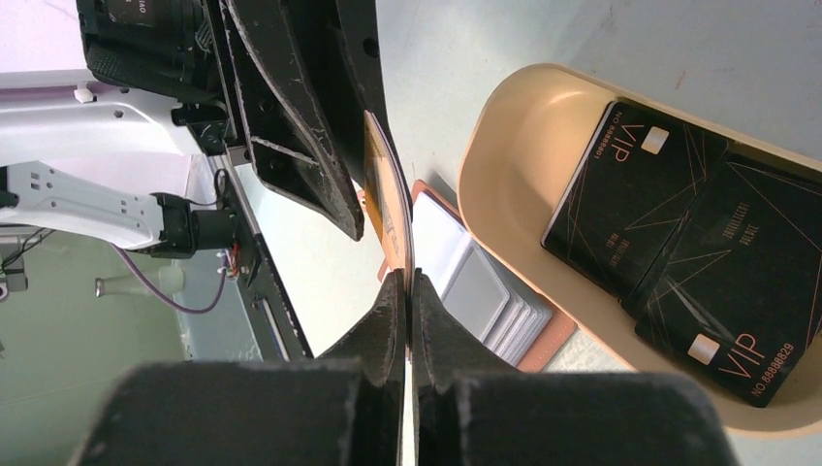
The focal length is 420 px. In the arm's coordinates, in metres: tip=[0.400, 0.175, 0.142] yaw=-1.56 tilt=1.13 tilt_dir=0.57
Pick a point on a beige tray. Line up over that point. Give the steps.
Beige tray: at (546, 104)
Where the gripper would land: (572, 261)
Gap right in the picture ≈ -0.019 m
Gap up in the picture ≈ 0.090 m
Picture right, in the arm's axes = (cos(yaw), sin(yaw)) = (cos(-1.56), sin(-1.56)) = (0.011, -1.000)
Picture up, in the arm's axes = (-sin(yaw), cos(yaw)) = (1.000, 0.011)
Move = gap right * picture right + gap up * picture up = -0.019 * (0.011, -1.000) + 0.090 * (1.000, 0.011) = (0.090, 0.020) m
New position = tip + move = (0.400, 0.175) + (0.090, 0.020) = (0.490, 0.195) m
Distance to move = sqrt(0.090^2 + 0.020^2) = 0.092 m
Already lined up (within 0.02 m)? 0.092 >= 0.02, so no
